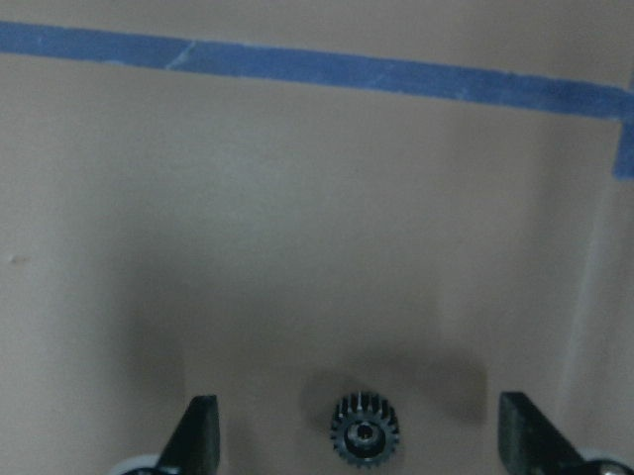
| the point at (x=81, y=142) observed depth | 14.6 cm. |
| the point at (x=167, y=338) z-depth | 15.3 cm. |
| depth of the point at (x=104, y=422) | 16.0 cm. |
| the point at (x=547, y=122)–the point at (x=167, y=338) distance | 13.7 cm. |
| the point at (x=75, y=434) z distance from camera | 16.2 cm. |
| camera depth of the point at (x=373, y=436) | 14.7 cm. |
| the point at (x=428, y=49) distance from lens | 13.3 cm. |
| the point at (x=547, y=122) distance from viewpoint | 13.3 cm. |
